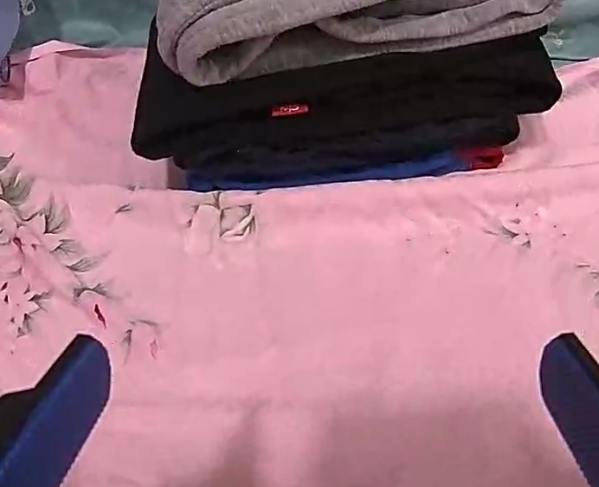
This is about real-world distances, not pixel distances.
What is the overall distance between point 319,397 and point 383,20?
0.209 m

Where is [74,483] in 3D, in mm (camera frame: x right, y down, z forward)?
(-103, 112, 213)

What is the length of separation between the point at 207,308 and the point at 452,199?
0.533 feet

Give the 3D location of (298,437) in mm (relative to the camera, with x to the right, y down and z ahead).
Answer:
(-1, 88, 233)

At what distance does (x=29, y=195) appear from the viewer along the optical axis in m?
0.353

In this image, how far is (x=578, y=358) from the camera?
0.095 meters

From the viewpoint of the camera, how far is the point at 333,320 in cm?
28.1

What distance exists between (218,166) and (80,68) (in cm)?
22.6

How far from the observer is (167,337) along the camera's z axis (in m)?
0.275

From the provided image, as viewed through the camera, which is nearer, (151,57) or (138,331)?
(138,331)

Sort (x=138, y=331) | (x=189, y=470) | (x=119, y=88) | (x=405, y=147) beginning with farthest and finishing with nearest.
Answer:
(x=119, y=88), (x=405, y=147), (x=138, y=331), (x=189, y=470)

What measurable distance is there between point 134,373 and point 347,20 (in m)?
0.225

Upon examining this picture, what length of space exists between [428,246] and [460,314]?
53 millimetres

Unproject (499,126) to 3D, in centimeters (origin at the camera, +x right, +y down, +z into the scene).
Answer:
(12.8, -7.3, 31.9)

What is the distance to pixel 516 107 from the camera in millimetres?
308

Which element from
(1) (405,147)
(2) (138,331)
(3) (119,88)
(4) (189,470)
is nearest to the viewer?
(4) (189,470)

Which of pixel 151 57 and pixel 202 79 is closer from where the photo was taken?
pixel 202 79

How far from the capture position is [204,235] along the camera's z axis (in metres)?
0.324

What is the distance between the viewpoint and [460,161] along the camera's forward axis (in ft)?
1.133

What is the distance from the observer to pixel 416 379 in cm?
25.1

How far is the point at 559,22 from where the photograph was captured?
1.556ft

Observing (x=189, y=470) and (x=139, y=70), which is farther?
(x=139, y=70)

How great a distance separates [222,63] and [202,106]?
29mm
